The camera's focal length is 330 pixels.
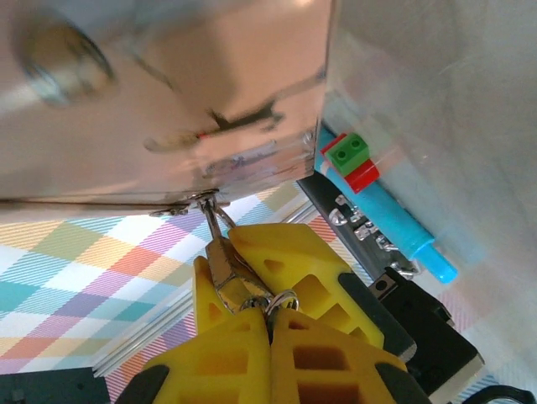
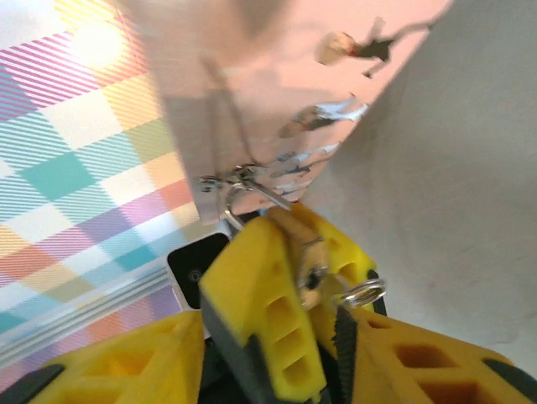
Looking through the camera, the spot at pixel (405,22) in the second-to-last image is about 0.134 m away.
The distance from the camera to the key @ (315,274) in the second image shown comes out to 0.112 m.
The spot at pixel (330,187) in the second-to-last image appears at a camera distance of 0.408 m.
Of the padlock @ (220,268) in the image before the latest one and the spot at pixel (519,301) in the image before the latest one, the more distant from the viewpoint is the spot at pixel (519,301) in the image before the latest one.
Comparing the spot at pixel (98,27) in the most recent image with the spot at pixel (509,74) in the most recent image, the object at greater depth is the spot at pixel (98,27) in the most recent image.
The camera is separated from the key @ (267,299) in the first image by 0.097 m.
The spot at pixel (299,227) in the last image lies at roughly 0.112 m from the camera.
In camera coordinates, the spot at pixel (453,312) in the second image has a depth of 0.213 m.
